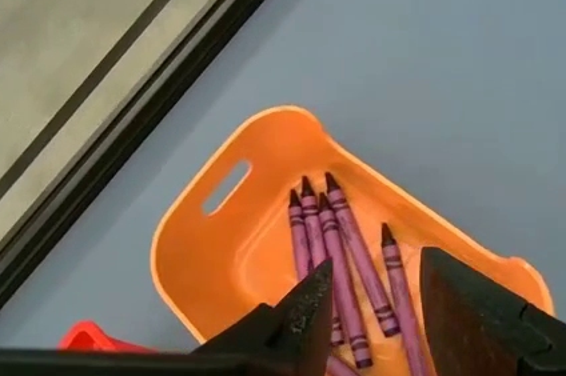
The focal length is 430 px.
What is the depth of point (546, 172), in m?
0.218
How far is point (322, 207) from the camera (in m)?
0.234
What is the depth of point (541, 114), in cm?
22.7
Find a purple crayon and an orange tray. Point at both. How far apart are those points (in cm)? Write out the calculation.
Purple crayon: at (363, 259), depth ~ 21.9 cm
Orange tray: at (220, 251), depth ~ 23.0 cm
Difference across the image ~ 7.5 cm
Depth difference = 23.0 - 21.9 = 1.1 cm
Total distance = sqrt(difference across the image**2 + depth difference**2) = sqrt(7.5**2 + 1.1**2) = 7.6 cm
